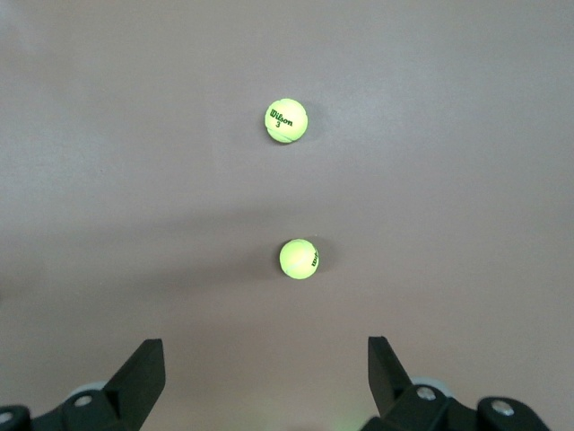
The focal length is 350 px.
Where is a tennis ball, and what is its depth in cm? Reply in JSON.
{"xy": [285, 116], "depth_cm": 53.3}
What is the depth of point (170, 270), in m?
0.643
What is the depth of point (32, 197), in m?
0.622
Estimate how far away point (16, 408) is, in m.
0.100
